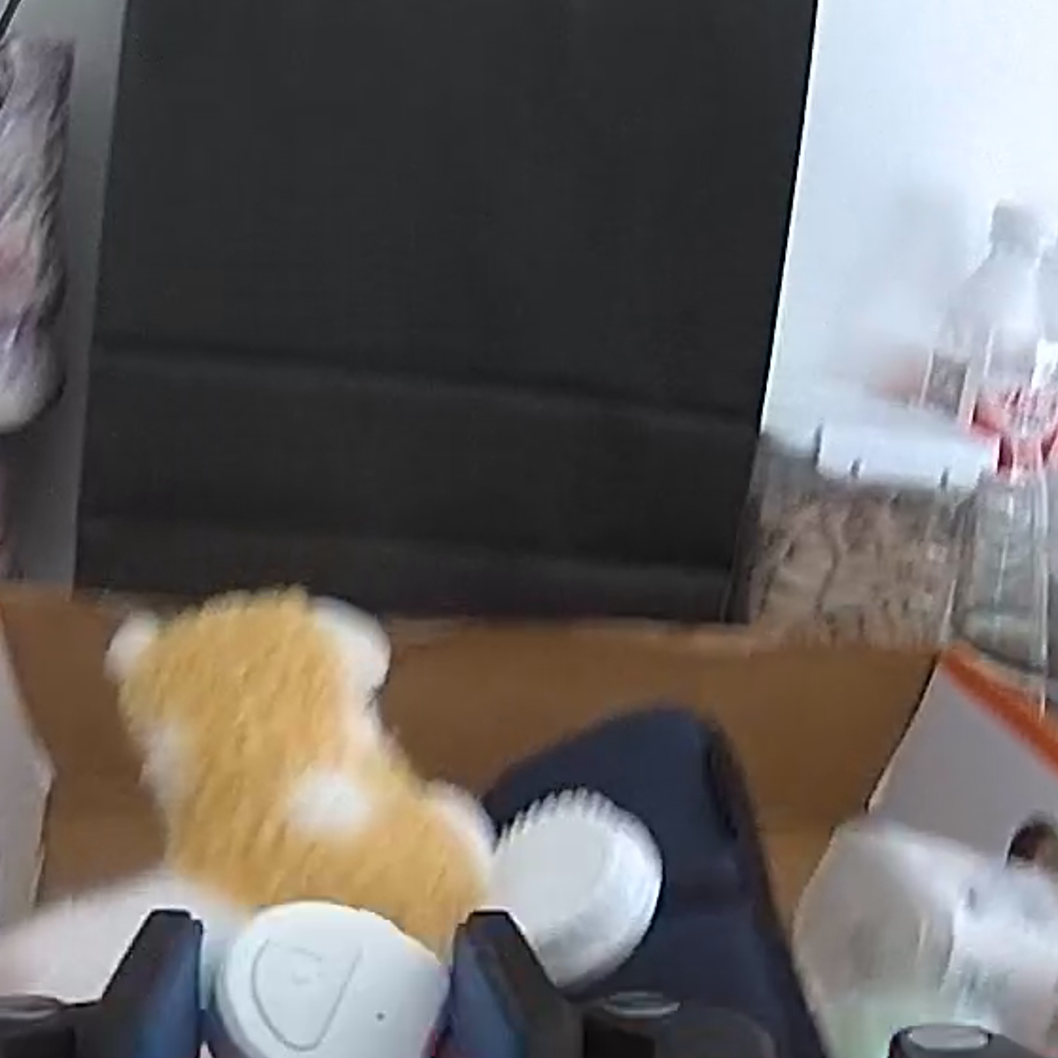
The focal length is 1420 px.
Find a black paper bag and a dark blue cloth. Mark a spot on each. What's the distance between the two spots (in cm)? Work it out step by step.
Black paper bag: at (441, 220), depth ≈ 50.1 cm
Dark blue cloth: at (697, 828), depth ≈ 31.8 cm
Gap in the image plane ≈ 19.6 cm
Depth gap = 50.1 − 31.8 = 18.3 cm
Straight-line distance = √(gap in the image plane² + depth gap²) = √(19.6² + 18.3²) = 26.8 cm
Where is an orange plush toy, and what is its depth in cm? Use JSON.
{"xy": [288, 767], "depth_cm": 29.6}
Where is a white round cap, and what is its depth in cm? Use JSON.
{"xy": [583, 873], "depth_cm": 30.2}
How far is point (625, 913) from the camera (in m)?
0.296
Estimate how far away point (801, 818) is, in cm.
48.3
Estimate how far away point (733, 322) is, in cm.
51.0
